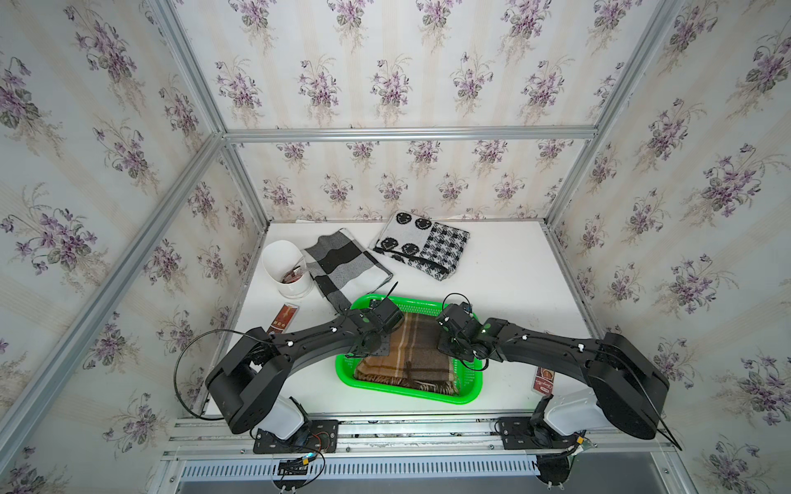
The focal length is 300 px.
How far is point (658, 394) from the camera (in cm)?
44.3
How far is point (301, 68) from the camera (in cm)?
84.3
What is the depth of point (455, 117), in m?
0.964
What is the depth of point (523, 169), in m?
1.109
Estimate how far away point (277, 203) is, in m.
1.201
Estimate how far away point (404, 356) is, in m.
0.840
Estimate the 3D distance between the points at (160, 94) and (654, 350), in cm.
140.7
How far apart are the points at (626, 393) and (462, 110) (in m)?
0.834
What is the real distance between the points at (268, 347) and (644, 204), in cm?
99.1
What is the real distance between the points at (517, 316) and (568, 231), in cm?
45.3
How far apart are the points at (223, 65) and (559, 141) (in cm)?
105.4
